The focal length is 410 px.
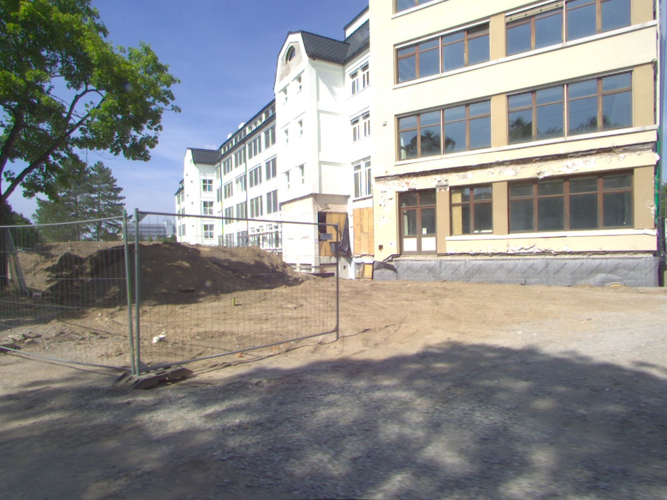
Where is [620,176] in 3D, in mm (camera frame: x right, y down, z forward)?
(13039, -3187, 18646)

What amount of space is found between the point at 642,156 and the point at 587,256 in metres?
4.58

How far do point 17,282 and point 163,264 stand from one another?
4422 millimetres

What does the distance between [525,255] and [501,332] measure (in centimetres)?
1389

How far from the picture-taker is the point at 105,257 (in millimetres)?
16995

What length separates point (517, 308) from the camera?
34.4 ft

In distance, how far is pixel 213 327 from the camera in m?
8.36

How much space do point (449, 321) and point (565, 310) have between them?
10.5 ft

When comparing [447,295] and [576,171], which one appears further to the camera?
[576,171]

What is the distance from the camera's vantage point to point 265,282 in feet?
63.2

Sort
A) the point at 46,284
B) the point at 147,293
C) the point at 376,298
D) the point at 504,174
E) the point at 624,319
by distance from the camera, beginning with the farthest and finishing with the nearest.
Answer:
the point at 504,174 > the point at 46,284 > the point at 147,293 > the point at 376,298 > the point at 624,319

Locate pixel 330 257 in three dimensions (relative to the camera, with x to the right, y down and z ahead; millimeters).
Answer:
(-224, 621, 35917)

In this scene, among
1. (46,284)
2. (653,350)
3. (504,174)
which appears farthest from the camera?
(504,174)

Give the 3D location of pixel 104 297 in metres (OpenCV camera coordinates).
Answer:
(-7.73, 1.55, 13.79)

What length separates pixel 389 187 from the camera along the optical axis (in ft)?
77.8

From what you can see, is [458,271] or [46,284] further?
[458,271]

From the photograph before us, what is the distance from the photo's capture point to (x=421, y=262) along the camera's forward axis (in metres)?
22.7

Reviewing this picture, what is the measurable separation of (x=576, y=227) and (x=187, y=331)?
18.4 m

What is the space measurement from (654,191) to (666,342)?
14.2m

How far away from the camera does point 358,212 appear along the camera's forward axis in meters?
35.4

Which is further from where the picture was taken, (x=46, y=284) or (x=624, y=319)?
(x=46, y=284)

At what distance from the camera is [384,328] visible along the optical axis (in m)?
8.22

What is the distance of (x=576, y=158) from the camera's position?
1893cm
